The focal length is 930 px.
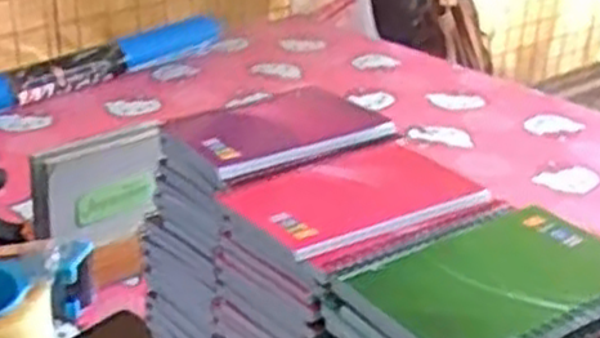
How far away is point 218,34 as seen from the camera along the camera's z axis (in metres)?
1.503

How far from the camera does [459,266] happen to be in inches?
17.65

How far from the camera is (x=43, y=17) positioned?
145.1cm

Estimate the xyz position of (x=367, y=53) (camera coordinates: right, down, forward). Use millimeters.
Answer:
(107, -185, 1513)

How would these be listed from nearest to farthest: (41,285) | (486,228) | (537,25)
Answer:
(486,228), (41,285), (537,25)

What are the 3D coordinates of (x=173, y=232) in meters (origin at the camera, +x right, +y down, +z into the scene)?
(-0.083, 0.042, 0.607)

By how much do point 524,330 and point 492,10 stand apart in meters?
1.799

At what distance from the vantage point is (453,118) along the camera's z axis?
1300 millimetres

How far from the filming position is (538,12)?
7.295 ft

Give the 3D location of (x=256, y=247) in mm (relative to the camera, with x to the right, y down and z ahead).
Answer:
(-23, 42, 503)

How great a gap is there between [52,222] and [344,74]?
0.646 metres

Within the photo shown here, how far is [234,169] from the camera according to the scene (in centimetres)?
54.7

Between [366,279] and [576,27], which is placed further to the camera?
[576,27]

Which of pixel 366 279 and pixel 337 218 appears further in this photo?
pixel 337 218

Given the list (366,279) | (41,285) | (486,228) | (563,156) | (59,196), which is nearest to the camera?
(366,279)

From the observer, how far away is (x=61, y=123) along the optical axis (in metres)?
1.272

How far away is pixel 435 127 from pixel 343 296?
2.776 feet

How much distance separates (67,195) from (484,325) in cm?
57.5

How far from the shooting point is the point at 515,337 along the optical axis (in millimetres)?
403

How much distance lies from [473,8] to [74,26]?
88.1cm

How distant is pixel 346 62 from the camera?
58.20 inches

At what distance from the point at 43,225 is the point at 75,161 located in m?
0.074

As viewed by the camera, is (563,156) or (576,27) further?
(576,27)
